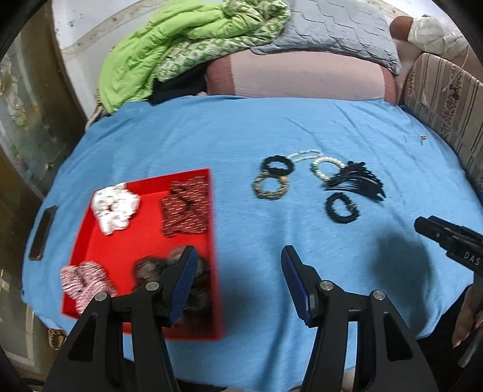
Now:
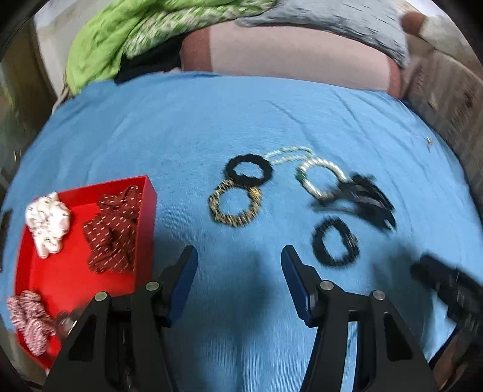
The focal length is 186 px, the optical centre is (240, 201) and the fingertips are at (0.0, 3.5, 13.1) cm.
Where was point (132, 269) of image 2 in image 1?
[204, 228]
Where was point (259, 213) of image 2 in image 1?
[288, 191]
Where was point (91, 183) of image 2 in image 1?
[158, 175]
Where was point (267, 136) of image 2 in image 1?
[287, 144]
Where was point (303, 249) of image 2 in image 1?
[319, 212]
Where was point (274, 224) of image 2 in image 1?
[299, 198]
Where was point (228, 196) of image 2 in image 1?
[265, 182]
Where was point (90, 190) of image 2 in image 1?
[159, 180]
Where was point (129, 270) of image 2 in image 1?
[201, 229]
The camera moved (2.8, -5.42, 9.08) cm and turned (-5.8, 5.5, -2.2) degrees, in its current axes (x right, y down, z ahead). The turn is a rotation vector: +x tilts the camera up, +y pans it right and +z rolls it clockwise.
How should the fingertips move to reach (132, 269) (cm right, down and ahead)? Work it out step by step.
Match in image 1: (204, 228)
Lens distortion: too large to triangulate
Depth by eye: about 14.5 cm
Right of the camera: about -10.1 cm
Down from the camera: about 6.4 cm
Offset = (right, down, depth) - fingertips = (-10.1, 6.4, 14.5) - (0.0, 3.5, 13.1) = (-10.1, 2.9, 1.4) cm
Would the fingertips close on that exact spot? no
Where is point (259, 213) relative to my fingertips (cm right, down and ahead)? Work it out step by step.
Match in image 1: (288, 191)
Lens distortion: small
Corrected for the turn = (288, 191) rotated by (5.8, -5.5, 2.2) degrees = (270, 174)
Shift in y = 174 - 213 = -39 px
Pixels from centre = 174 - 201 = -27 px
Depth = (focal length * move down - pixels from centre * move ahead) / shift = (186 * (-5.42) - (-27) * 9.08) / (-39) = (-1008.12 - (-245.16)) / (-39) = -762.96 / (-39) = 19.6 cm
Right of the camera = (x - centre x) * depth / focal length = (259 - 240) * 19.6 / 186 = 2.0 cm
Down from the camera = (y - centre y) * depth / focal length = (213 - 201) * 19.6 / 186 = 1.3 cm
Offset = (right, down, depth) - fingertips = (2.0, 1.3, 19.6) - (0.0, 3.5, 13.1) = (2.0, -2.2, 6.5) cm
Would the fingertips close on that exact spot? no
